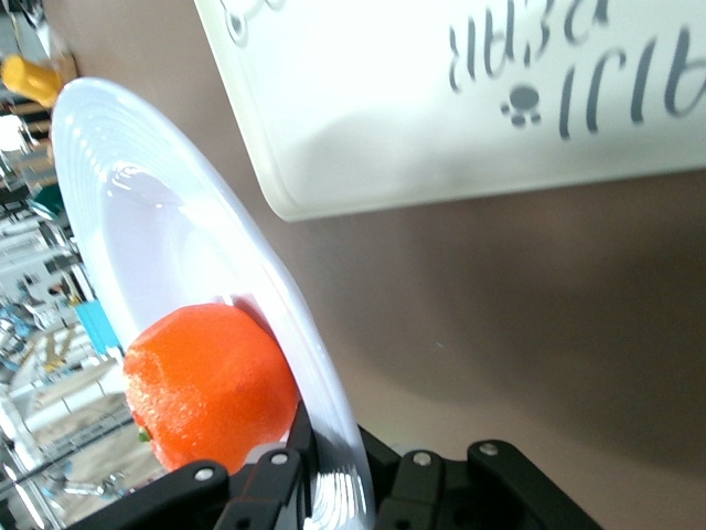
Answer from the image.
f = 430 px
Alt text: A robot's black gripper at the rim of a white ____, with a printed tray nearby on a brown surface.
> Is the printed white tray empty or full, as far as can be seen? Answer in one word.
Empty
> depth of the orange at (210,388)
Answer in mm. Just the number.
151
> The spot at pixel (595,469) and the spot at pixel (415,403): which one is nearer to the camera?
spot at pixel (595,469)
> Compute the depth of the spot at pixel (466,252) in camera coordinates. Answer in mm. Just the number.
264
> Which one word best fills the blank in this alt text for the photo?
Bowl
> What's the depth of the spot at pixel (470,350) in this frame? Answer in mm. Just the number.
293
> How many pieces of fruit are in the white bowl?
There is one piece of fruit in the bowl.
